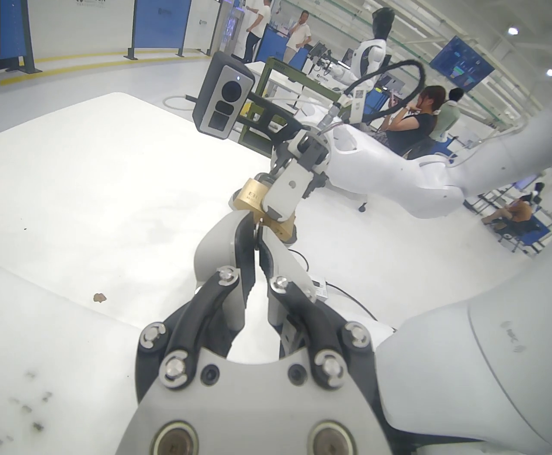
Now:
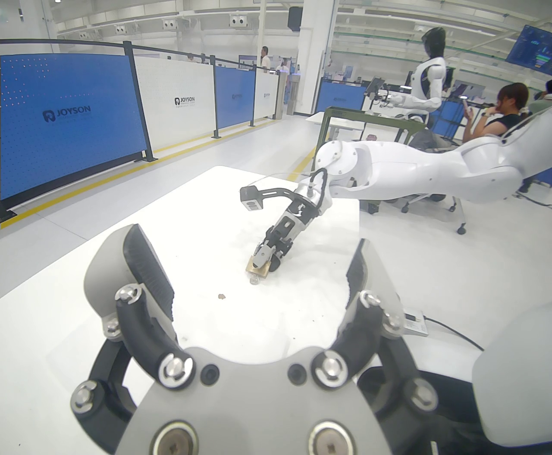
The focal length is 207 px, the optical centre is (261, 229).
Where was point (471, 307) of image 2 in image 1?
[360, 274]
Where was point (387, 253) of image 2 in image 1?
[304, 223]
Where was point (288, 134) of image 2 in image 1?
hidden
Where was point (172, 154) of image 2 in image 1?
[64, 68]
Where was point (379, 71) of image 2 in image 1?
[322, 38]
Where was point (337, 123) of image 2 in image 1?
[277, 80]
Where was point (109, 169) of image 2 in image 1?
out of view
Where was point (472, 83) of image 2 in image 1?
[396, 77]
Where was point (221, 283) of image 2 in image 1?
[97, 272]
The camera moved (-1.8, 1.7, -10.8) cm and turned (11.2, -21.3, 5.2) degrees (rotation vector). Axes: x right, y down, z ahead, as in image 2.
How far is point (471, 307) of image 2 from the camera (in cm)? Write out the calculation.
Match in image 1: (360, 274)
Lens distortion: too large to triangulate
Estimated depth ≈ 113.5 cm
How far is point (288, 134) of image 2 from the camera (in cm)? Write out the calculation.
Match in image 1: hidden, so can't triangulate
Estimated depth ≈ 422.2 cm
